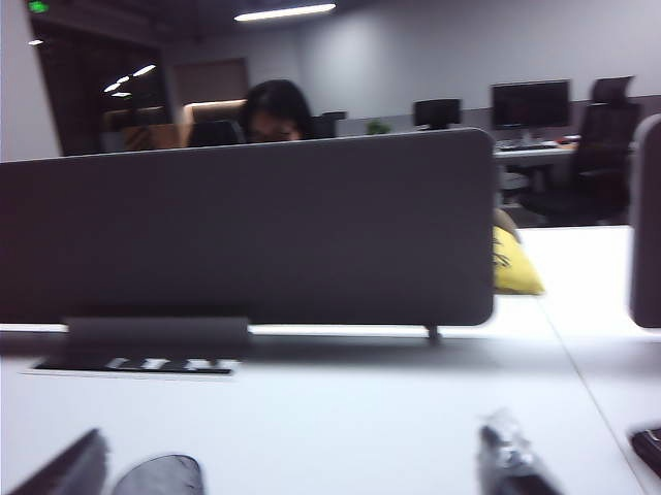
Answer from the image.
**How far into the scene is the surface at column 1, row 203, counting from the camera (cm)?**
87.4

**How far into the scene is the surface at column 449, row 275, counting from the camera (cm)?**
75.9

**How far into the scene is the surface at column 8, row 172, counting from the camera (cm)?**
85.1

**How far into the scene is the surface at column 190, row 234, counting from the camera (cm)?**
82.2

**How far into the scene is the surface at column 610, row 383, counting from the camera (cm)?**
65.3

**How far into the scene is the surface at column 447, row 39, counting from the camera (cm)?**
404.5

